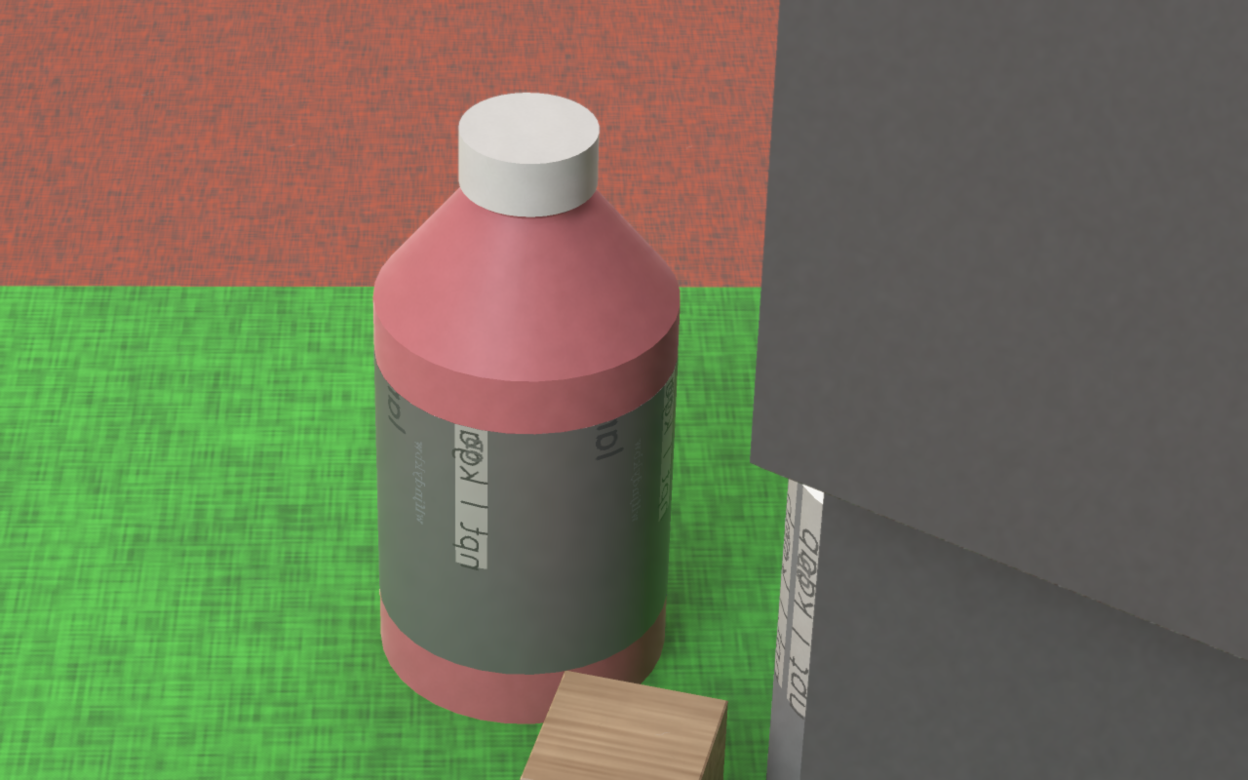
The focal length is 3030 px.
Q1. Determine whether the spot at (421,214) is positioned at a distance of less than 200 cm from the camera.
A1. no

Q2. Estimate the real-world distance between the spot at (1091,511) and the bottle @ (524,425). In centimeters, please.
A2. about 27.7 cm

Q3. Hey, which is nearer the camera, the spot at (607,417) or the spot at (139,144)?
A3. the spot at (607,417)

Q4. Find the depth of the bottle @ (524,425). In centimeters, please.
A4. about 64.9 cm

